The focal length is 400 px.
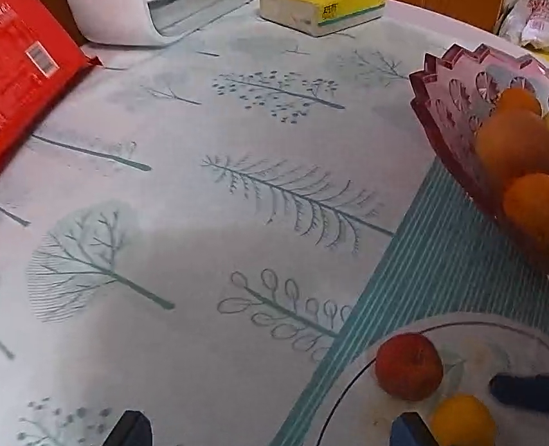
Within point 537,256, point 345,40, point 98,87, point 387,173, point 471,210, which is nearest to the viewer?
point 537,256

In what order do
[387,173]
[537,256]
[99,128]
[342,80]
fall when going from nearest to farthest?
[537,256], [387,173], [99,128], [342,80]

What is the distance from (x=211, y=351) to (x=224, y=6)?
483mm

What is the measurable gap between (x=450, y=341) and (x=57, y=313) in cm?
23.8

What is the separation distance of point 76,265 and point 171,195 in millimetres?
83

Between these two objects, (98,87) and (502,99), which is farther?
(98,87)

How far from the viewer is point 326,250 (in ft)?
0.787

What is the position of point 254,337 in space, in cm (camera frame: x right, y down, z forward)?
(-1.1, 6.1, 20.5)

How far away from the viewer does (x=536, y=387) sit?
13.9cm

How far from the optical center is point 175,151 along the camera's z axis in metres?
0.309

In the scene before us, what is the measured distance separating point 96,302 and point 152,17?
0.345 meters

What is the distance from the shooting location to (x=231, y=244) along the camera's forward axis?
246 millimetres

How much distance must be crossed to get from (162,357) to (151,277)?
5.4 cm

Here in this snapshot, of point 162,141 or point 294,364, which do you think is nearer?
point 294,364

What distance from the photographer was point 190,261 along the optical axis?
0.239 metres

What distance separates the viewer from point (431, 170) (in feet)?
0.941

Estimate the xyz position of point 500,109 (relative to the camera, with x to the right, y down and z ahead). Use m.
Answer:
(0.174, -0.099, 0.268)

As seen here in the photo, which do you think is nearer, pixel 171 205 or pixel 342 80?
pixel 171 205

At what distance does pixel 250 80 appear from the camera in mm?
375

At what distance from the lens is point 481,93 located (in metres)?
0.292

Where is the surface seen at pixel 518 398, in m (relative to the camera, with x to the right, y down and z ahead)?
(0.118, 0.076, 0.149)

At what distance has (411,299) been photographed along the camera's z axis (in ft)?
0.710

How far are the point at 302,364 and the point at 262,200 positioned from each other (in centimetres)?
11.7
